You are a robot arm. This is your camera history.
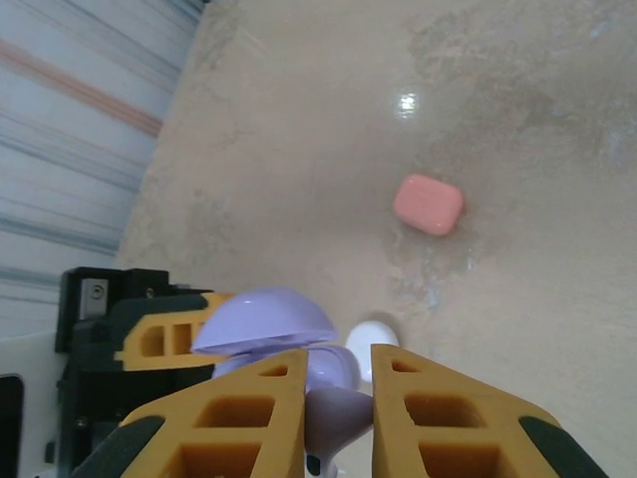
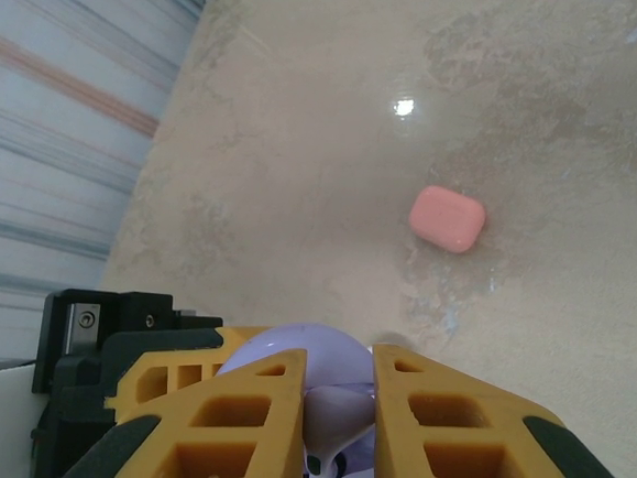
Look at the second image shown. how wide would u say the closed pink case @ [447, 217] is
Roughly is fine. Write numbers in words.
sixty millimetres
